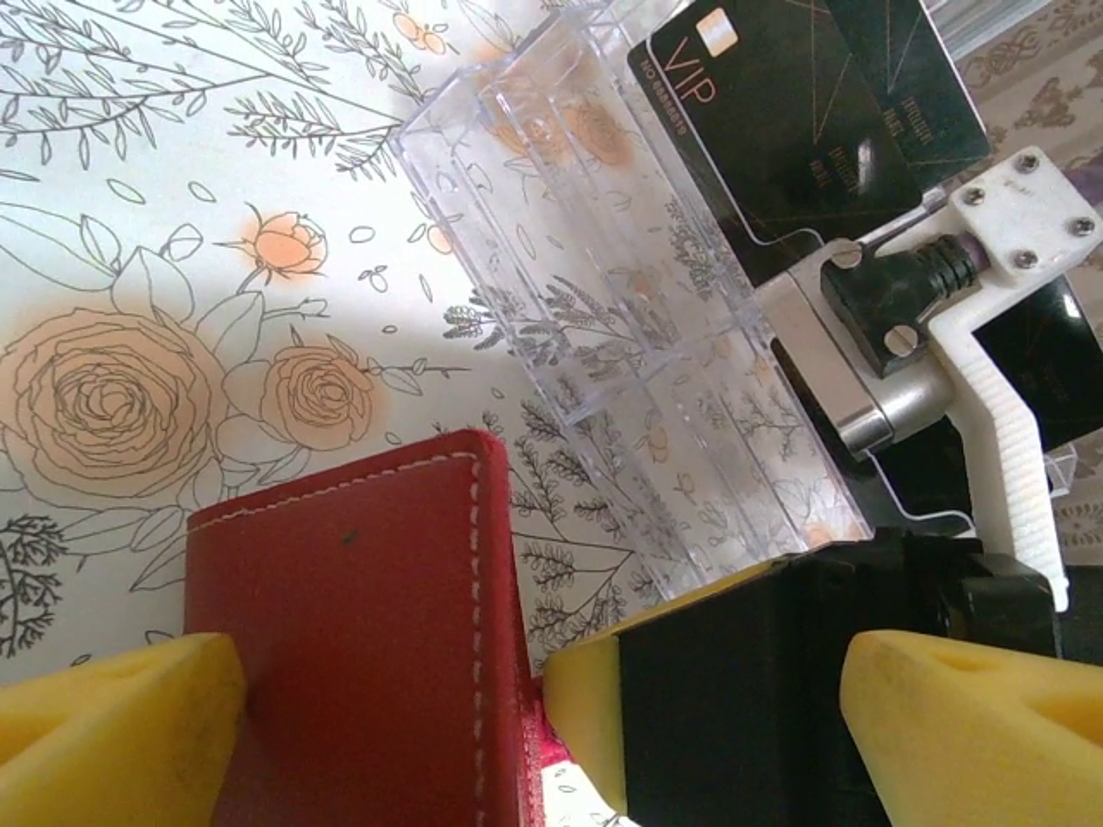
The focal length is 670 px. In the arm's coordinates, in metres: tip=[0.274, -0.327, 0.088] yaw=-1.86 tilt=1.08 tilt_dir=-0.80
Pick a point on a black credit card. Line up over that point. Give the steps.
Black credit card: at (933, 119)
Where the gripper would land: (344, 683)
Offset right in the image: about 0.104 m
Offset up in the image: about 0.145 m
Image right, in the arm's axes = (cos(yaw), sin(yaw)) = (cos(-1.86), sin(-1.86)) = (-0.285, -0.958)
Image up, in the arm's axes = (-sin(yaw), cos(yaw)) = (0.958, -0.285)
Move = offset right * image right + offset up * image up = 0.104 * (-0.285, -0.958) + 0.145 * (0.958, -0.285) = (0.109, -0.141) m
Goal = tip + move = (0.274, -0.327) + (0.109, -0.141) = (0.383, -0.468) m
Length of the move = sqrt(0.109^2 + (-0.141)^2) = 0.178 m
Lined up already (within 0.02 m)? 0.178 >= 0.02, so no
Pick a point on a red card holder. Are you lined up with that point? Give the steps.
Red card holder: at (357, 581)
Where the gripper would land: (344, 683)
Offset right in the image: about -0.026 m
Offset up in the image: about 0.010 m
Image right, in the arm's axes = (cos(yaw), sin(yaw)) = (cos(-1.86), sin(-1.86)) = (-0.285, -0.958)
Image up, in the arm's axes = (-sin(yaw), cos(yaw)) = (0.958, -0.285)
Move = offset right * image right + offset up * image up = -0.026 * (-0.285, -0.958) + 0.010 * (0.958, -0.285) = (0.017, 0.022) m
Goal = tip + move = (0.274, -0.327) + (0.017, 0.022) = (0.291, -0.305) m
Length of the move = sqrt(0.017^2 + 0.022^2) = 0.028 m
Lined up (within 0.02 m)? 0.028 >= 0.02, so no
